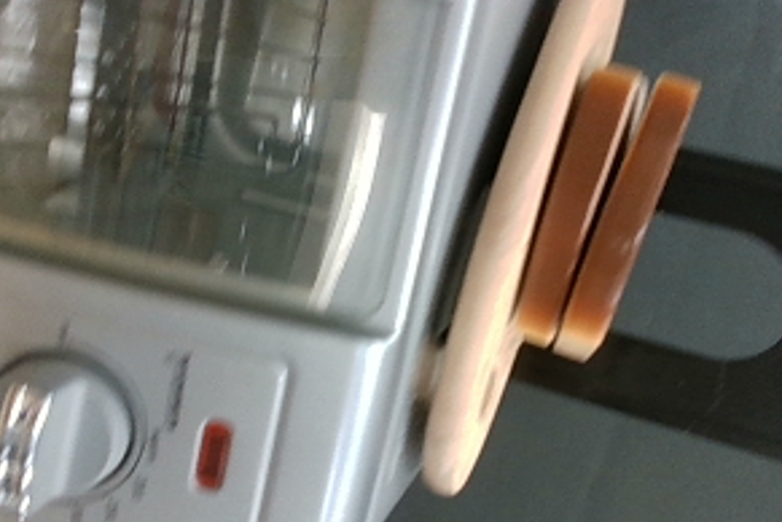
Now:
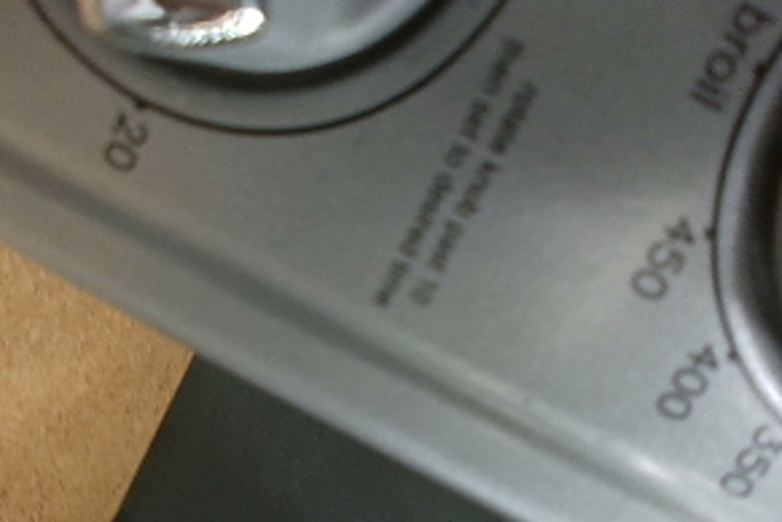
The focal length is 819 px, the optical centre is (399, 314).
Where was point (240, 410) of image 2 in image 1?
hidden
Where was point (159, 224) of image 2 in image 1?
out of view
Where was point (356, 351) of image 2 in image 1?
out of view
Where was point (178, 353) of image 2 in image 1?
hidden
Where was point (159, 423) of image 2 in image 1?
hidden
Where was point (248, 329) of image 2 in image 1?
out of view
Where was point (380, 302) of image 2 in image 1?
out of view
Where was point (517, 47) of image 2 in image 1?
out of view
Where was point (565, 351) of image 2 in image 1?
out of view
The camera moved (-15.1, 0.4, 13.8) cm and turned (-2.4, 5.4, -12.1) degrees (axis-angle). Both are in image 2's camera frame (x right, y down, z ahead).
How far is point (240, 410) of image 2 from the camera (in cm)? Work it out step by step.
In image 1: hidden, so can't triangulate
Depth by eye ≈ 46.0 cm
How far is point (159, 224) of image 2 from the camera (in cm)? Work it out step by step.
In image 1: out of view, so can't triangulate
Depth by eye ≈ 6.5 cm
